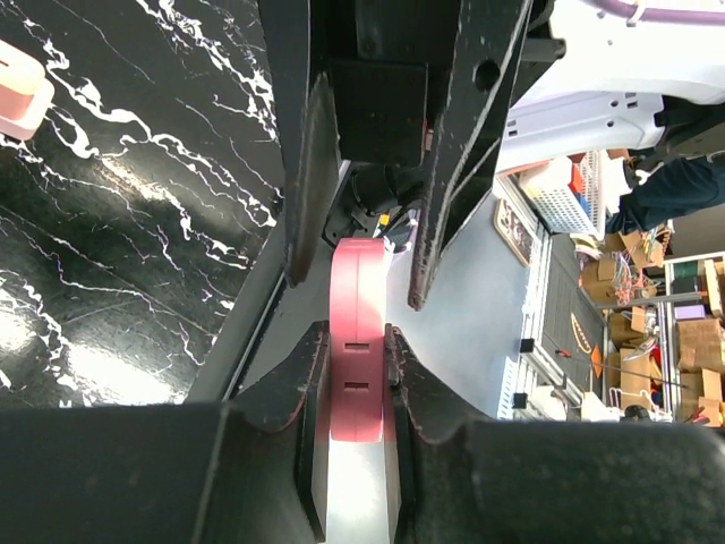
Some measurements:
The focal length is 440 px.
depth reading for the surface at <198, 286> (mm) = 408
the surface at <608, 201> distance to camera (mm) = 1311
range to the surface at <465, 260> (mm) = 748
